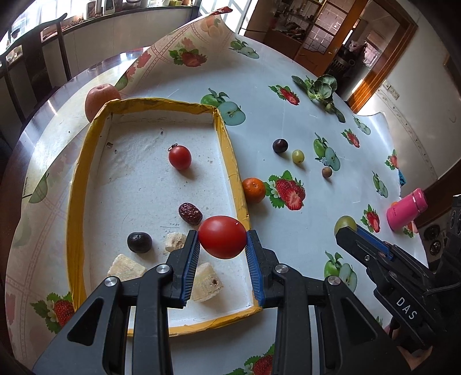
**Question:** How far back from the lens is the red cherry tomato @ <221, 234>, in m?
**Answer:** 0.106 metres

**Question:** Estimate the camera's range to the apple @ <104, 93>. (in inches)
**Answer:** 8.1 inches

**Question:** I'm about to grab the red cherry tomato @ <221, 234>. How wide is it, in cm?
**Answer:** 3.1 centimetres

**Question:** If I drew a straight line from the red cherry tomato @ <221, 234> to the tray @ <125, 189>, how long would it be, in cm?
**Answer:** 16.0 centimetres

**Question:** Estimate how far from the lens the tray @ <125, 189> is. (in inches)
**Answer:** 8.1 inches

